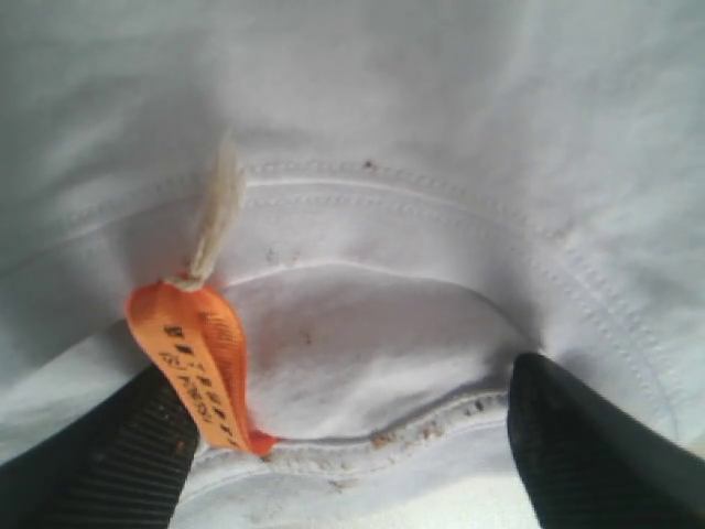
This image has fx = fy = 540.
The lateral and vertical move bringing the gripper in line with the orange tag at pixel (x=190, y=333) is 29 mm to the left and 27 mm up.
